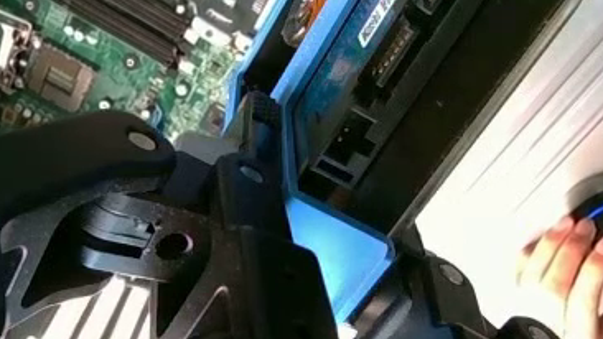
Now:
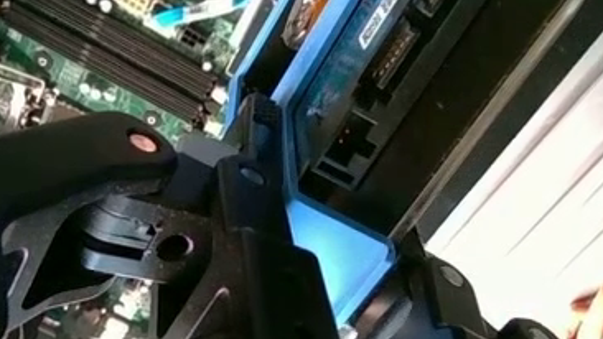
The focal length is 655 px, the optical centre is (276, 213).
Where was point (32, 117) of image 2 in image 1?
[19, 59]
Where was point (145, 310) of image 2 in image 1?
hidden
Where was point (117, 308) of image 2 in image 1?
hidden
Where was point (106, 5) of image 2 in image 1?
out of view
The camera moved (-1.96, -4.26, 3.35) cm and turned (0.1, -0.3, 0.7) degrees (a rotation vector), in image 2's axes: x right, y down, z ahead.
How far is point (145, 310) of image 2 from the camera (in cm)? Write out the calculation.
Match in image 1: hidden, so can't triangulate
Depth by eye ≈ 49.4 cm
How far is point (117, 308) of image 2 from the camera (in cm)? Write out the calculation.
Match in image 1: hidden, so can't triangulate
Depth by eye ≈ 49.3 cm
